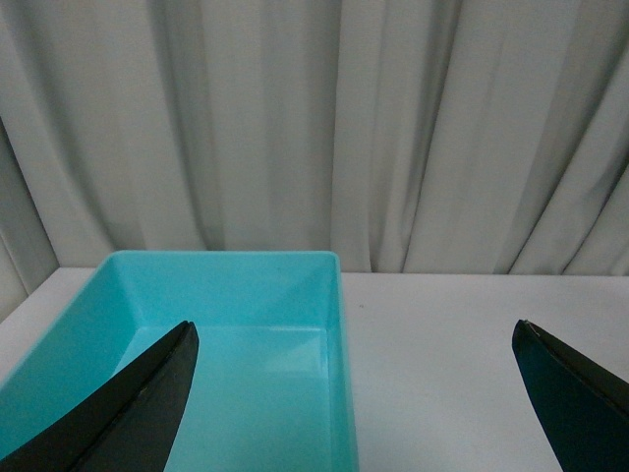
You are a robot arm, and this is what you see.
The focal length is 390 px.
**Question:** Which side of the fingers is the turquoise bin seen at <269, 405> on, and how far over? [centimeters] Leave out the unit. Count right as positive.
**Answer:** -5.0

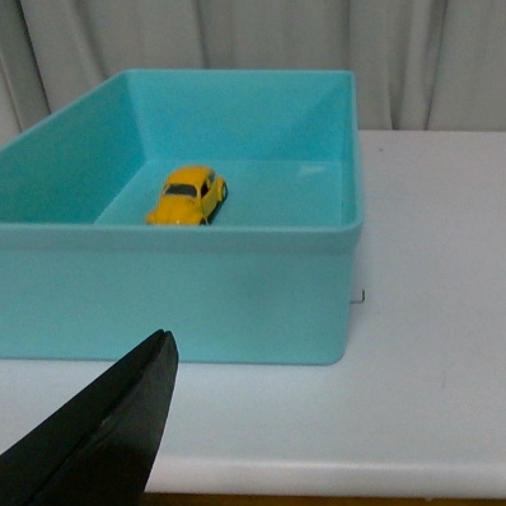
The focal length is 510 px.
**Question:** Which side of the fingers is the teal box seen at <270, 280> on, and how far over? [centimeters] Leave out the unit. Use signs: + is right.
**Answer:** -4.0

